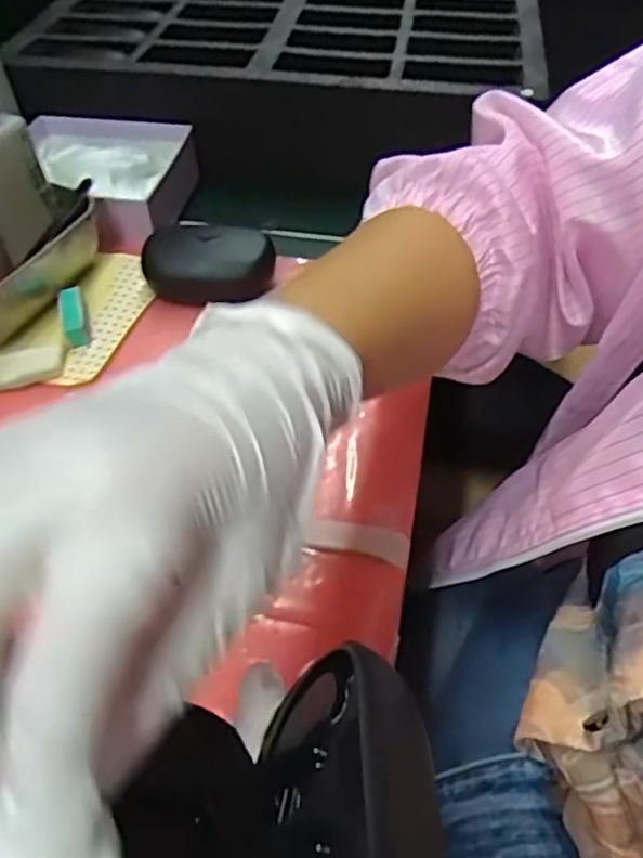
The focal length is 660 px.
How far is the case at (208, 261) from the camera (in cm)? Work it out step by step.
Opposite edges: (141, 264), (274, 267)
Physical size ≈ 8.6 cm
Size in pixels = √((274 − 141)² + (267 − 264)²) = 133 px
Distance = focal length × physical size / size in pixels = 660 × 8.6 / 133 = 42.7 cm
